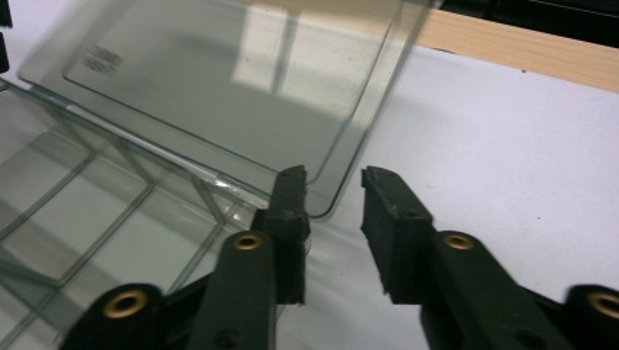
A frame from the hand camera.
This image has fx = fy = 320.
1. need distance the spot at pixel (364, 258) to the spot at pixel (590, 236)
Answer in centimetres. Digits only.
10.5
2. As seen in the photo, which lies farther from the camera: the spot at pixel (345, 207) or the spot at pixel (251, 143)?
spot at pixel (251, 143)
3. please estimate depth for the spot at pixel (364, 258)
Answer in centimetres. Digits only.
14.6
